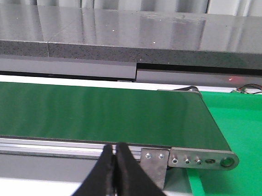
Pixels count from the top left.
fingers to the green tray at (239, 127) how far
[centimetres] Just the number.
39.1

